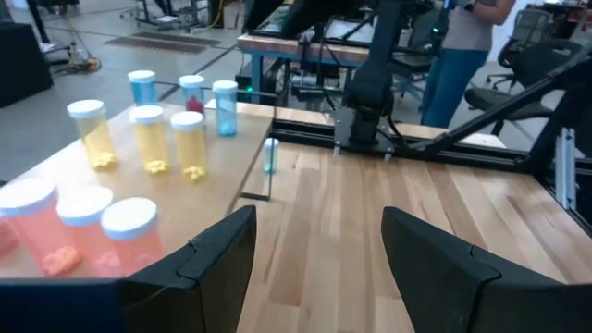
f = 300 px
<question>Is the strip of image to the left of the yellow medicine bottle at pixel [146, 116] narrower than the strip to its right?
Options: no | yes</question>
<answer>yes</answer>
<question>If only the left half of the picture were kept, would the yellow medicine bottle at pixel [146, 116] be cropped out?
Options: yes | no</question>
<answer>no</answer>
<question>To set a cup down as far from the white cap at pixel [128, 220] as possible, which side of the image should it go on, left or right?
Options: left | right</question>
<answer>right</answer>
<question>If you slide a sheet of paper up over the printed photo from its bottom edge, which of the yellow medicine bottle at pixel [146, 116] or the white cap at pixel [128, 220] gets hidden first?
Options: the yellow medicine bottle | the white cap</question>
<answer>the white cap</answer>
